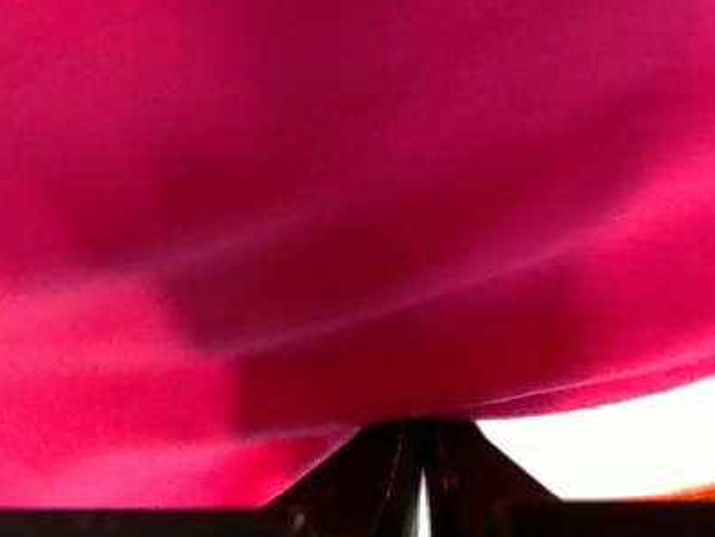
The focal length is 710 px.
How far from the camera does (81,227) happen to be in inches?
4.57

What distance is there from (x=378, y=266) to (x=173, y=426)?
0.055 m

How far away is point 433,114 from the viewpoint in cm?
10.2

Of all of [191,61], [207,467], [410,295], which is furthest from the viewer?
[207,467]

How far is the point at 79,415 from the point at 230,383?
3.2cm

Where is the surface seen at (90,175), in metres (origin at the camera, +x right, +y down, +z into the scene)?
(-0.040, -0.014, 0.111)

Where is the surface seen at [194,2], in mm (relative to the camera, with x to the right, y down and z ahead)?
(-21, -35, 95)

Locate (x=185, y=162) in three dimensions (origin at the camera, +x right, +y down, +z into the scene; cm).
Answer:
(-2.5, -1.6, 10.8)

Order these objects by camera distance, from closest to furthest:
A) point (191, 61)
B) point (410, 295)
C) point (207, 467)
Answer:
point (191, 61) → point (410, 295) → point (207, 467)

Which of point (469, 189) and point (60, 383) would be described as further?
point (60, 383)

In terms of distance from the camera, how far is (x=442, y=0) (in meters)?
0.093

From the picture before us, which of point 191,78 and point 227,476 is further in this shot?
point 227,476

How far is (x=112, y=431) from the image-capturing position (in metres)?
0.142

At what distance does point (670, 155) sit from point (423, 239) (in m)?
0.040

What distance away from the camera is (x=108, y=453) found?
0.145m

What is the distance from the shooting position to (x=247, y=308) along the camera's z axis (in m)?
0.122

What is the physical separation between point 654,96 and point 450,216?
0.035 meters

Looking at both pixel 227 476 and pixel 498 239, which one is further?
pixel 227 476

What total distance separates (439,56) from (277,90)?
0.075 feet

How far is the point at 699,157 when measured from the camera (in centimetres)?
10.5

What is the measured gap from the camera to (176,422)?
13.9cm

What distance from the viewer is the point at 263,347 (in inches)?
4.95
